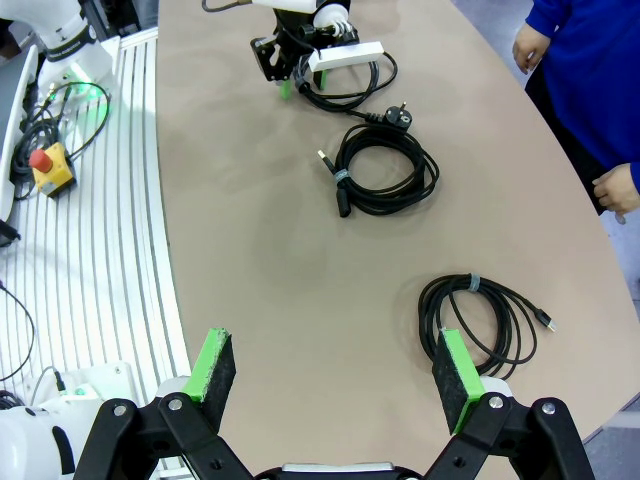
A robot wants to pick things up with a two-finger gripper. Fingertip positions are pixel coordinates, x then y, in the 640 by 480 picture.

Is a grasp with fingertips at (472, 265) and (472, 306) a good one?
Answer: Yes

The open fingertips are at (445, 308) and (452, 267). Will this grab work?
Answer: No

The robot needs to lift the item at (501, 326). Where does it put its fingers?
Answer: [[475, 363], [478, 328]]

